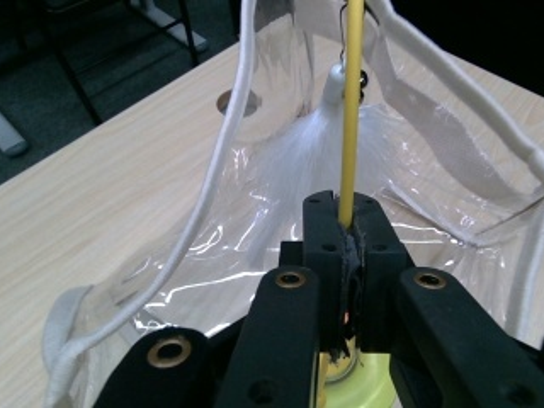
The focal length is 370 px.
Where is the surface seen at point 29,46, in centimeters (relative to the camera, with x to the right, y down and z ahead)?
(-100.2, -65.5, 162.6)

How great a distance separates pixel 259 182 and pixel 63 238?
179 millimetres

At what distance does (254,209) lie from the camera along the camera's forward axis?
34.2cm

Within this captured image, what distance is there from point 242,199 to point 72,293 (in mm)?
157

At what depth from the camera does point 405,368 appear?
0.233ft

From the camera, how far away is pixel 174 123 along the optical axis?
0.416m

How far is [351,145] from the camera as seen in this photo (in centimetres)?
9.1

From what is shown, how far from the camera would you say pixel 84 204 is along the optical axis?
1.184ft

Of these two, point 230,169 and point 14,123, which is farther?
point 14,123

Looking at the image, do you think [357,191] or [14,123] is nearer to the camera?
[357,191]

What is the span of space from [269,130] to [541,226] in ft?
0.938

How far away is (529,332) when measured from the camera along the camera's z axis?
0.889 feet

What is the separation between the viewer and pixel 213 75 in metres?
0.460

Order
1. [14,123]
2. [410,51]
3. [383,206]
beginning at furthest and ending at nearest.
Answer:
1. [14,123]
2. [383,206]
3. [410,51]

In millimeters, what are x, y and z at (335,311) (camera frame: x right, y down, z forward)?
(15, 24, 83)

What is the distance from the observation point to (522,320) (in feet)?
0.378

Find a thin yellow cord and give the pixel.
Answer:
(351, 111)
